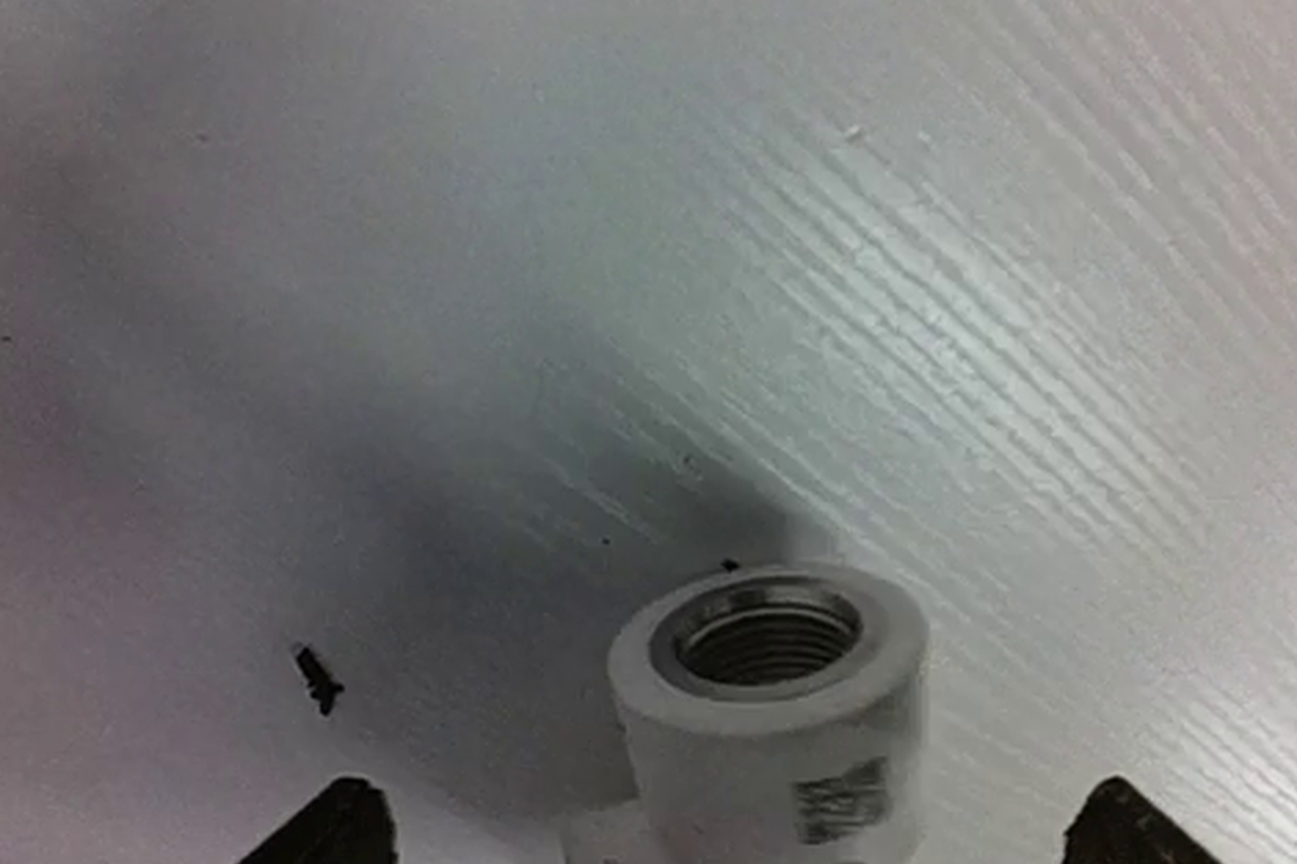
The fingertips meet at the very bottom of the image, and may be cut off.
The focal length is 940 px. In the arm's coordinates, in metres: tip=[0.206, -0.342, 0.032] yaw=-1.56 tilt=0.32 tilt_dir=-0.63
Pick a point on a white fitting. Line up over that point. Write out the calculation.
White fitting: pixel (760, 727)
Where the gripper would land: (742, 830)
Error right in the picture: about 0.001 m
Error up in the picture: about 0.017 m
Picture right, in the arm's axes = (cos(yaw), sin(yaw)) = (cos(-1.56), sin(-1.56)) = (0.011, -1.000)
Picture up, in the arm's axes = (-sin(yaw), cos(yaw)) = (1.000, 0.011)
Move = error right * picture right + error up * picture up = 0.001 * (0.011, -1.000) + 0.017 * (1.000, 0.011) = (0.017, -0.001) m
New position = tip + move = (0.206, -0.342) + (0.017, -0.001) = (0.223, -0.343) m
Length of the move = sqrt(0.017^2 + (-0.001)^2) = 0.017 m
Already lined up (within 0.02 m)? 0.017 < 0.02, so yes
